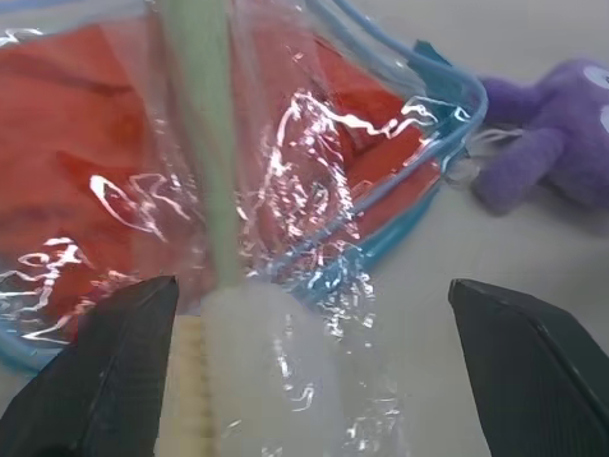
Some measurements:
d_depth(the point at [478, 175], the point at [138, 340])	175 millimeters.
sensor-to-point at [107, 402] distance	61 millimeters.
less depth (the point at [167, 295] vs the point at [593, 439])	The point at [593, 439].
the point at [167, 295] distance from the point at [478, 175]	195 millimeters.
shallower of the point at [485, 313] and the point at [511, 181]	The point at [485, 313].
